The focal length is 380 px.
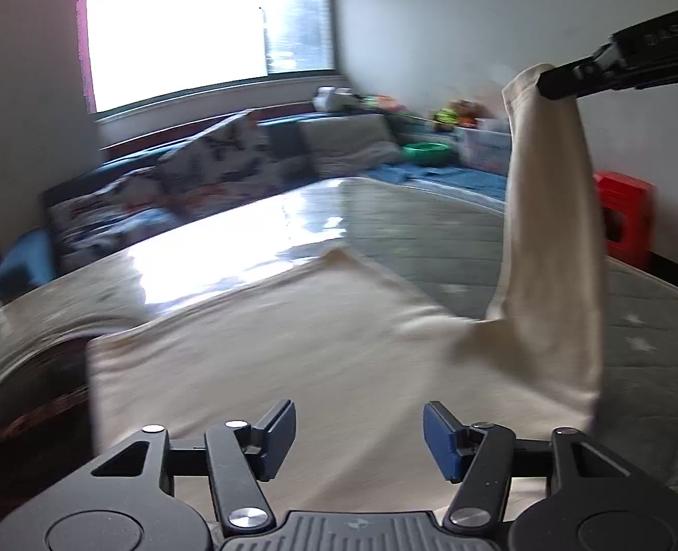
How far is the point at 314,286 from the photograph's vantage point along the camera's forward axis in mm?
361

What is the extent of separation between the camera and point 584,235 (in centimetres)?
19.2

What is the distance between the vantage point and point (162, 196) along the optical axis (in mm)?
1803

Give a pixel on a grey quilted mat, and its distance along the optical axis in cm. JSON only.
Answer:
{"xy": [665, 325], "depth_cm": 25.8}

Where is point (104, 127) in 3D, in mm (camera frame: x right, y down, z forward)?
(-1608, -1054, 2110)

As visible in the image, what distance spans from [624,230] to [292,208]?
157.1cm

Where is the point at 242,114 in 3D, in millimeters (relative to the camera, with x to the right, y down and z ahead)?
(-541, -909, 1956)

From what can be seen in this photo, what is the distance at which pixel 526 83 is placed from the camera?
0.194 metres

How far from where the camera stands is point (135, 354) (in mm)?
294

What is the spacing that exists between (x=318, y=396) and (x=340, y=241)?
265 mm

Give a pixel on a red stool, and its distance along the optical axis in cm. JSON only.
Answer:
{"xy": [624, 218], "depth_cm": 134.8}

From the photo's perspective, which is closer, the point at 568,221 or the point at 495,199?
the point at 568,221

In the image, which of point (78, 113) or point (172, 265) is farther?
point (78, 113)

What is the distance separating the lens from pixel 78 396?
0.262m

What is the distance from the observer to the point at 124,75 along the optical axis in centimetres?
217.1

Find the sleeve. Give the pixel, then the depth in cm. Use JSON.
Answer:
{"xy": [547, 243], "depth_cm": 21.0}

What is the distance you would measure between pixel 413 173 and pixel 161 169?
1.342 metres

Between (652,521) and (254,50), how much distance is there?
3331mm

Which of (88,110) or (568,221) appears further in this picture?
(88,110)

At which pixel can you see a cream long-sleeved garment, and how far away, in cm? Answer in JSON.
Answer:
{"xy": [281, 346], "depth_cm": 28.7}

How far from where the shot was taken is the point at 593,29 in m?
1.334
